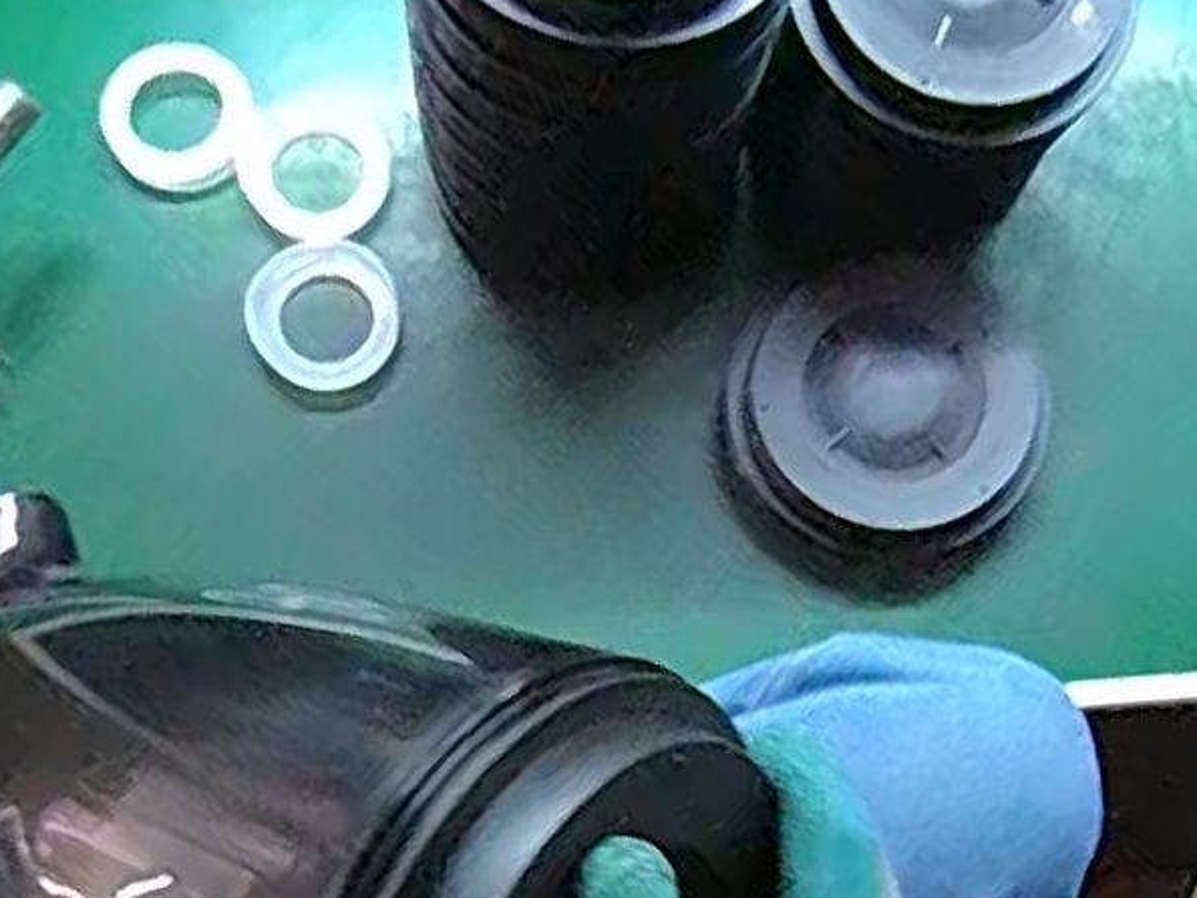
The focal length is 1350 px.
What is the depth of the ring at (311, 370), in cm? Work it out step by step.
Opposite edges: (243, 319), (401, 319)
Actual span ~ 6.3 cm
Span in the image = 401 - 243 = 158 px
Depth = focal length * actual span / span in the image = 1350 * 6.3 / 158 = 53.8 cm
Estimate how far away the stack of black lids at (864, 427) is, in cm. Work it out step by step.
Opposite edges: (883, 259), (883, 600)
Actual span ~ 13.3 cm
Span in the image = 600 - 259 = 341 px
Depth = focal length * actual span / span in the image = 1350 * 13.3 / 341 = 52.7 cm
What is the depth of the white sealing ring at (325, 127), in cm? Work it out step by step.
Opposite edges: (235, 171), (391, 171)
Actual span ~ 6.2 cm
Span in the image = 391 - 235 = 156 px
Depth = focal length * actual span / span in the image = 1350 * 6.2 / 156 = 53.7 cm
